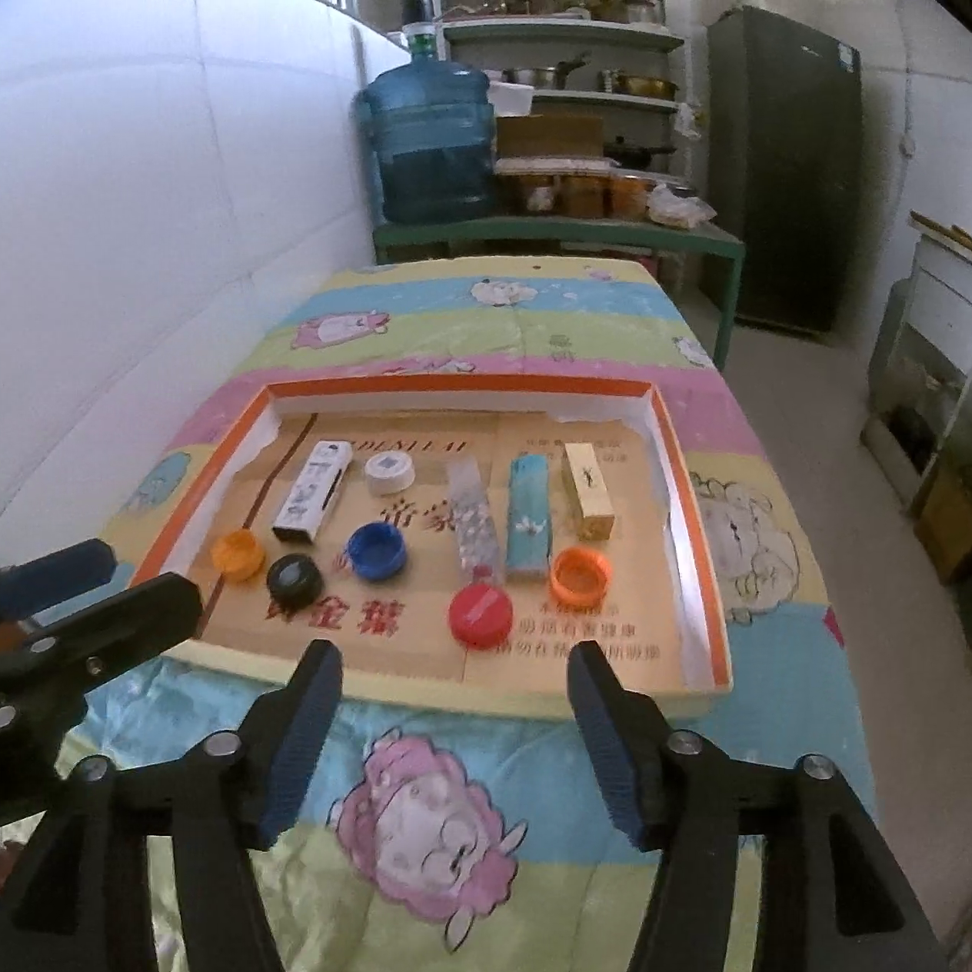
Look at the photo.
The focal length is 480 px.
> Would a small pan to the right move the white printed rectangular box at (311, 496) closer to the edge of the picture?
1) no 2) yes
2
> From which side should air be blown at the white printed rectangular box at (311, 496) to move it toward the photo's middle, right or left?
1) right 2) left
2
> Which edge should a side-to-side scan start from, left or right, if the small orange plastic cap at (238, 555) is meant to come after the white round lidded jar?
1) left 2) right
2
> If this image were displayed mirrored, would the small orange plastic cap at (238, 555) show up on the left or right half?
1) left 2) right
2
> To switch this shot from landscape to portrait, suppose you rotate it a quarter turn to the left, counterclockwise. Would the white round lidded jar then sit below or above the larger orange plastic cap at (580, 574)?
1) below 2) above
1
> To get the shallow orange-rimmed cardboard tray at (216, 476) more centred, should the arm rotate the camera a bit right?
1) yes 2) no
2
